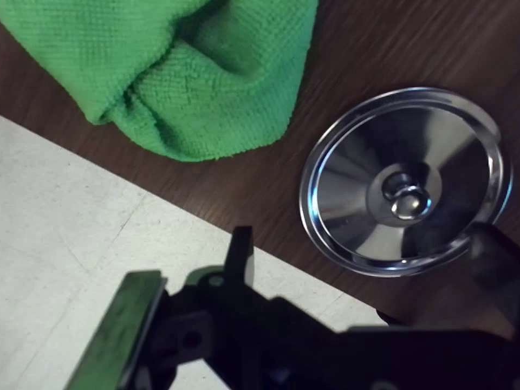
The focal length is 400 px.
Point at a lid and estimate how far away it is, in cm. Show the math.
Position in the image: (407, 176)
Opposite edges: (301, 213), (501, 153)
Apparent span = sqrt((501 - 301)^2 + (213 - 153)^2) = 209 px
True span ≈ 9.5 cm
Distance = focal length * true span / apparent span = 400 * 9.5 / 209 = 18.2 cm
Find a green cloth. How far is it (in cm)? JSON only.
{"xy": [179, 68], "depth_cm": 14.4}
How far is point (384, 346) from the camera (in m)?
0.089
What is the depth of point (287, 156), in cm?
17.9
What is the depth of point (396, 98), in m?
0.166
